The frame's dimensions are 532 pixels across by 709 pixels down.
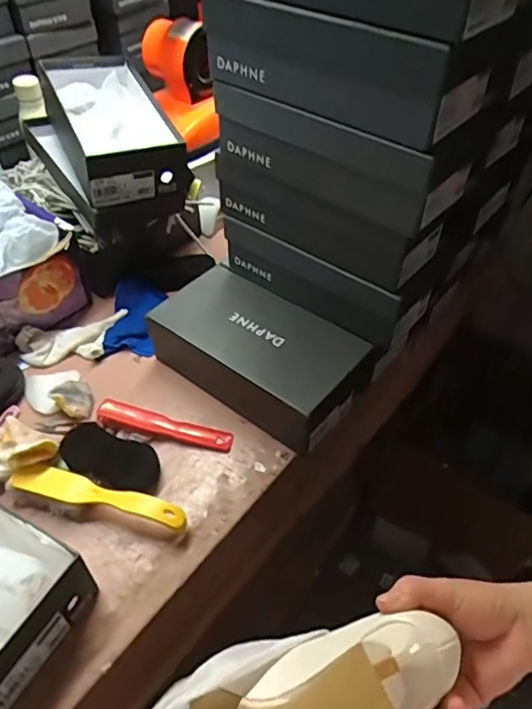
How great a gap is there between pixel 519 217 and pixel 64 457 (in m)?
0.966

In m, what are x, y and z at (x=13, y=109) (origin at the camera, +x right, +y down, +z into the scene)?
(-0.492, -0.477, 1.071)

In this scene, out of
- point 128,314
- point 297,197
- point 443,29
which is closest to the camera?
point 443,29

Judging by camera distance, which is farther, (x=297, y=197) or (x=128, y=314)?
(x=128, y=314)

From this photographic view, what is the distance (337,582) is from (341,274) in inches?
35.91

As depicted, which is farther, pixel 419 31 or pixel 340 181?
pixel 340 181

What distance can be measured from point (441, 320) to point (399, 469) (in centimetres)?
34.1

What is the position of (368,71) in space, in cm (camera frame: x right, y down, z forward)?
(9.5, -26.2, 50.8)

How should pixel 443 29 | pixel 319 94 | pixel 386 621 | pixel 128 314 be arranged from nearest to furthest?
pixel 386 621
pixel 443 29
pixel 319 94
pixel 128 314

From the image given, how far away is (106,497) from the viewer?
66.0 cm

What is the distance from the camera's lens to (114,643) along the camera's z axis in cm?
59.1

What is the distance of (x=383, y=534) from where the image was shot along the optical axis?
1.291 metres

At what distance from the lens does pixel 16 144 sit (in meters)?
1.099

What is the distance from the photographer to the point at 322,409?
75.8 centimetres

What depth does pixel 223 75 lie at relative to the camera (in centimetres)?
62.8

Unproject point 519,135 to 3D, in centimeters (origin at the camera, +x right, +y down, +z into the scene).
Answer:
(34.4, -29.7, 74.7)

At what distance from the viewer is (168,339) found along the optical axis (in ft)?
2.594

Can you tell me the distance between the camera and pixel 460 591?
38.8 centimetres

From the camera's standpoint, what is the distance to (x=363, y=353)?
2.475 ft

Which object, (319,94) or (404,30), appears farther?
(319,94)

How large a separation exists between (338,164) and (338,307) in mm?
214

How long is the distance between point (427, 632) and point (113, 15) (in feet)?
3.994

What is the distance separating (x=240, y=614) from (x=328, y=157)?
2.226ft
